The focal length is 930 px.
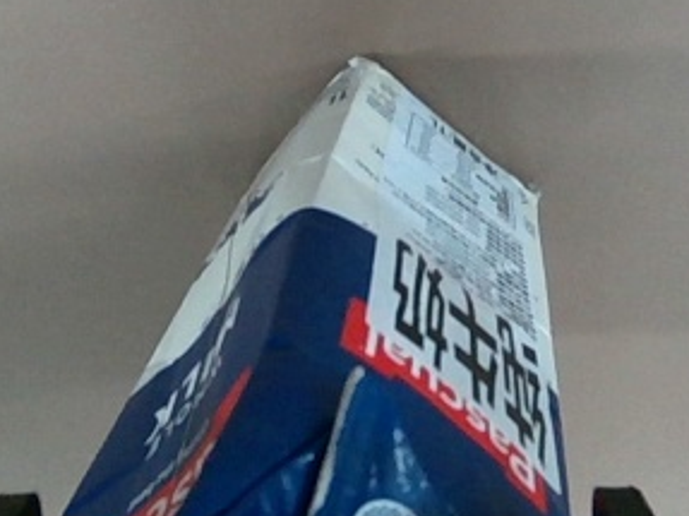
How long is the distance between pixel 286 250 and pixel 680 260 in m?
0.167

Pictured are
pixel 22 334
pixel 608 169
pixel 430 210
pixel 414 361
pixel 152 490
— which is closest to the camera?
pixel 152 490

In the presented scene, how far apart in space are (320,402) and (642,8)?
0.559 ft

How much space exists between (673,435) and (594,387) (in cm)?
3.5

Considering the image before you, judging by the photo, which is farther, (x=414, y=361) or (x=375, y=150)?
(x=375, y=150)

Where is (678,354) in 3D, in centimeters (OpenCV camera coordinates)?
(11.4, 3.3, 31.7)

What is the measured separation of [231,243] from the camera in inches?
9.18

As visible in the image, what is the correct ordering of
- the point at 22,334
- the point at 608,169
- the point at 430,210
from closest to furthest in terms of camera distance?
the point at 430,210, the point at 608,169, the point at 22,334

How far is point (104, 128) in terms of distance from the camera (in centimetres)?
30.5

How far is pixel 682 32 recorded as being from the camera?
0.261 metres

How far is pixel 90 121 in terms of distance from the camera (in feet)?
0.998

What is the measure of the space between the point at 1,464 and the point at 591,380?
9.36 inches

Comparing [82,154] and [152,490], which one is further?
[82,154]

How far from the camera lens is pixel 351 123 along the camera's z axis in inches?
9.30

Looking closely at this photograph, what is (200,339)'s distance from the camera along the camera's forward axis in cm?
19.5

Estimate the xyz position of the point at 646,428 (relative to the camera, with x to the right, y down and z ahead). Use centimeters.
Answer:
(10.8, 6.1, 33.5)

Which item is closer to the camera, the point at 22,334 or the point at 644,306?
the point at 644,306

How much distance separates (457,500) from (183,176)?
0.184 m

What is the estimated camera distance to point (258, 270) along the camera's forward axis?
19.1cm

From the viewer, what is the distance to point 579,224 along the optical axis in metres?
0.297

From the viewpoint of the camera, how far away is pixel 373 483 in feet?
0.471

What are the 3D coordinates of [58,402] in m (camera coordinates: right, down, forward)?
(-0.110, 0.055, 0.369)

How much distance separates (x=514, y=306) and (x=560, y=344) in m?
0.105
